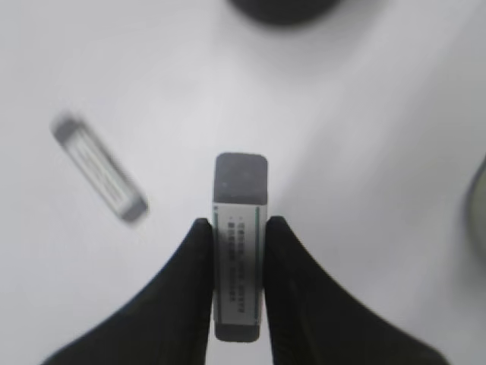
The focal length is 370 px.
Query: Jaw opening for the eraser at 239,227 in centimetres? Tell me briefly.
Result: Approximately 1.4 centimeters.
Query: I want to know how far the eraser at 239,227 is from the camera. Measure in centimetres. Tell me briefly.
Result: 10.4 centimeters, roughly.
